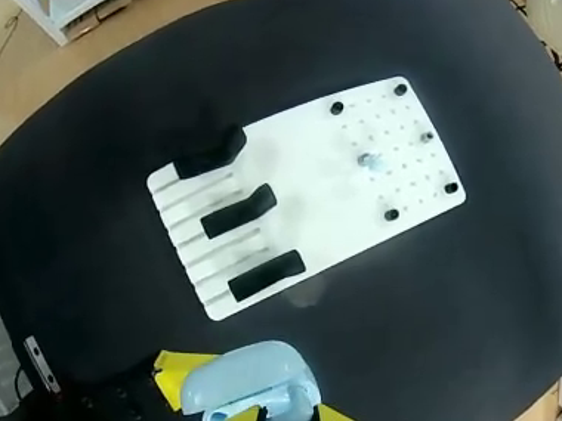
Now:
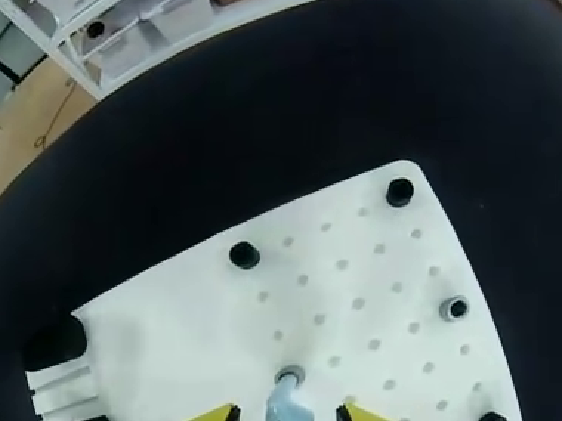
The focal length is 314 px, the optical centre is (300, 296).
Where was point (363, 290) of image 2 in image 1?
[387, 127]
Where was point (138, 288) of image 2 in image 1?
[271, 123]
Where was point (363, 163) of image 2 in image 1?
[378, 72]
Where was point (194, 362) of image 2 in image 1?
[313, 157]
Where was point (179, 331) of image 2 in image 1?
[302, 143]
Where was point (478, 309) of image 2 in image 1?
[436, 138]
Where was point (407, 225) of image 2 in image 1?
[403, 103]
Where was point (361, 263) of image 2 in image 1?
[385, 117]
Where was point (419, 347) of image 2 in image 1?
[414, 152]
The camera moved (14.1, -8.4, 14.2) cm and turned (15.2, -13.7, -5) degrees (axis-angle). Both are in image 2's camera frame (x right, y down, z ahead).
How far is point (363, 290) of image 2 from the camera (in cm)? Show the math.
Match in image 1: (387, 127)
Lens distortion: too large to triangulate
Depth by eye ≈ 14.1 cm
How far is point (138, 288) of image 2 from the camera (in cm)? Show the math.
Match in image 1: (271, 123)
Lens distortion: too large to triangulate
Depth by eye ≈ 15.6 cm
